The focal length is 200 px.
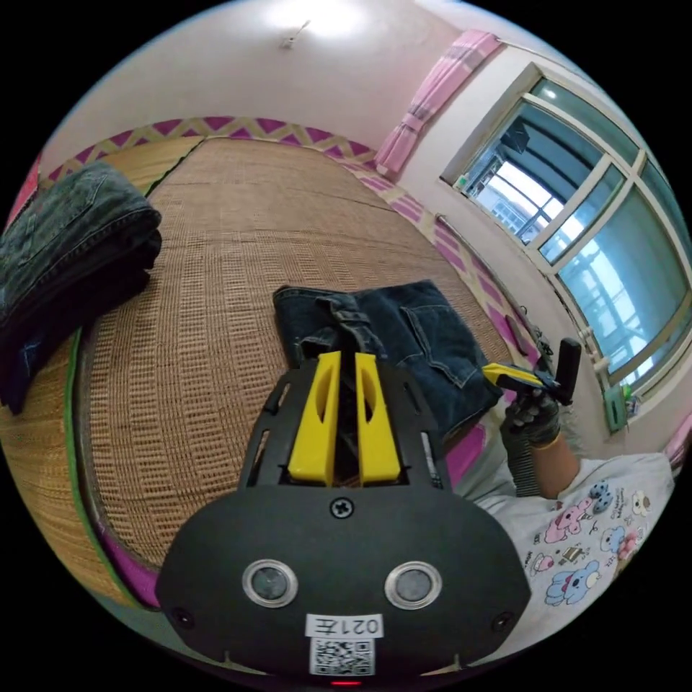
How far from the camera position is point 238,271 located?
0.28 m

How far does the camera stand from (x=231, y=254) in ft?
0.96

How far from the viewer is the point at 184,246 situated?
0.26 metres

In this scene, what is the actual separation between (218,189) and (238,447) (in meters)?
0.63

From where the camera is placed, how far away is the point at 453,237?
109.5 centimetres

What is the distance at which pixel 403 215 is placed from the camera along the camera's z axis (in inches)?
32.99

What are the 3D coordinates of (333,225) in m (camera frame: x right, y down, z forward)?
(-0.041, -0.326, 0.470)

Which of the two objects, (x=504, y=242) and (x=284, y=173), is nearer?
(x=284, y=173)

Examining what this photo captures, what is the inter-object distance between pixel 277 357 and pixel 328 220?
42.6 cm

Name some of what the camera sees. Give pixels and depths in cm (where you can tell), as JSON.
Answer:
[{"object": "window", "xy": [584, 238]}, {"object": "woven mat", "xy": [238, 238], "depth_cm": 31.6}]

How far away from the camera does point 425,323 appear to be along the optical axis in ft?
1.08

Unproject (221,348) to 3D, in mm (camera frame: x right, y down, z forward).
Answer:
(-154, -4, 218)

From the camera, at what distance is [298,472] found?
0.06 m

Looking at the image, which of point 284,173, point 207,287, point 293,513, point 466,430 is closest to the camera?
point 293,513

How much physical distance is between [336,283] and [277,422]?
1.050 feet

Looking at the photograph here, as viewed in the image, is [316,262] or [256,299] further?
[316,262]

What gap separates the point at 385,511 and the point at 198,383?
8.94 inches

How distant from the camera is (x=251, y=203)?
396 millimetres
